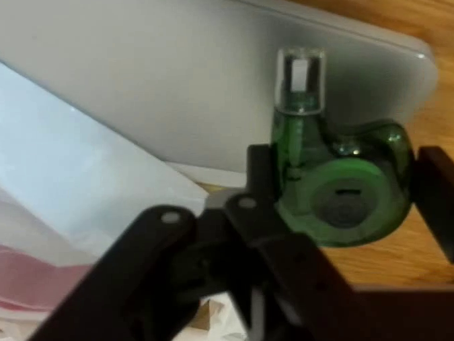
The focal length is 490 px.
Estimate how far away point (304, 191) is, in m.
0.15
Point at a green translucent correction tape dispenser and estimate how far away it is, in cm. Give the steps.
Pixel: (343, 165)
Endpoints: (272, 144), (412, 154)
Size in pixels = sqrt((412 - 272)^2 + (154 - 144)^2) = 140 px
True size ≈ 4.5 cm
Distance from the camera = focal length * true size / size in pixels = 490 * 4.5 / 140 = 15.8 cm
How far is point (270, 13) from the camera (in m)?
0.15
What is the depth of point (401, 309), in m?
0.09
